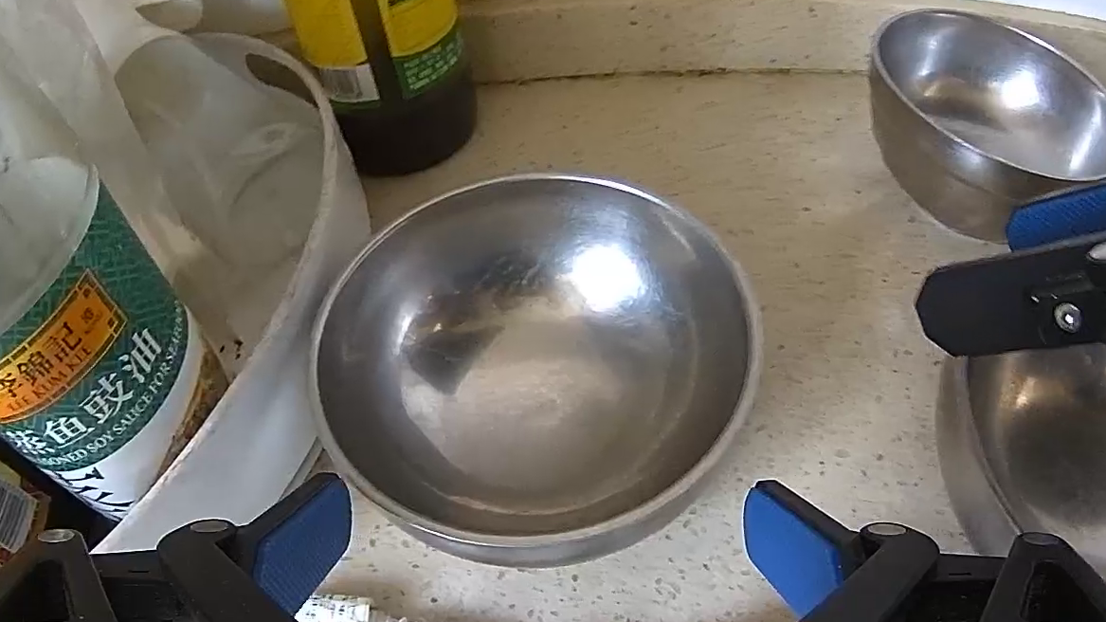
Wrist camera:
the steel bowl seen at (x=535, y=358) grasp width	10.7 cm
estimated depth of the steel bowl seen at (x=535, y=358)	18.8 cm
